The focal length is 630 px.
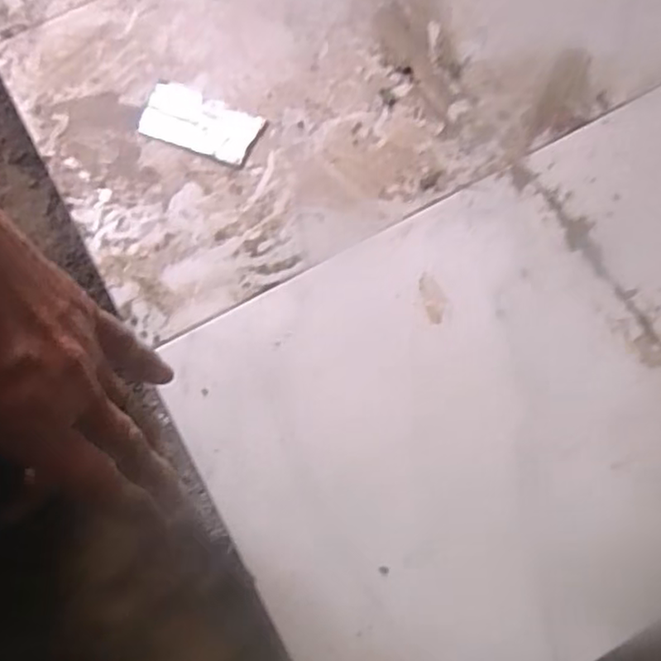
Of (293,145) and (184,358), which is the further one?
(293,145)

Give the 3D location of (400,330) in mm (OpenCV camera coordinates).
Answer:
(63, 1, 566)

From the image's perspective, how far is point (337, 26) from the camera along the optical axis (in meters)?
0.697

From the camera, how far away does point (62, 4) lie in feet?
2.408

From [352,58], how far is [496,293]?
0.300 m

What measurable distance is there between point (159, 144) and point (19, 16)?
0.797 ft

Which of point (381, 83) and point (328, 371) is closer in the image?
point (328, 371)

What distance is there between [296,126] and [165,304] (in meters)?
0.224

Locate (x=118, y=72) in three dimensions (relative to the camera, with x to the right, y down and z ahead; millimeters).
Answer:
(-220, -266, 691)

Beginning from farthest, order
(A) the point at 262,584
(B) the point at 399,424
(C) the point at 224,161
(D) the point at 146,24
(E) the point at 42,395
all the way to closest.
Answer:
(D) the point at 146,24 > (C) the point at 224,161 > (B) the point at 399,424 > (A) the point at 262,584 > (E) the point at 42,395

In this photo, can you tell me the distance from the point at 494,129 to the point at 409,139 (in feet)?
0.276

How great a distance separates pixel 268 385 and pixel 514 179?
307 mm

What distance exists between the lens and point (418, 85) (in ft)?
2.175

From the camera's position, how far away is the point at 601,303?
0.562 m

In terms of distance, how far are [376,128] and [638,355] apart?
0.327 m

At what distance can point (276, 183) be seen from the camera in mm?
629

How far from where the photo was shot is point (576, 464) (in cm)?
50.7

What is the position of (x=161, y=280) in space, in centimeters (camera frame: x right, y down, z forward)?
(-15.6, -4.5, 59.5)

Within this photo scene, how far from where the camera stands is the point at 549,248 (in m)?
0.589

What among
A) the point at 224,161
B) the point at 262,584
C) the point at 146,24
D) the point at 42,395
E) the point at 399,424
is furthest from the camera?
the point at 146,24

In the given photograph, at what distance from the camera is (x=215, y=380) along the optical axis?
1.811ft

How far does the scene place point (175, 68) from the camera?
2.250 feet
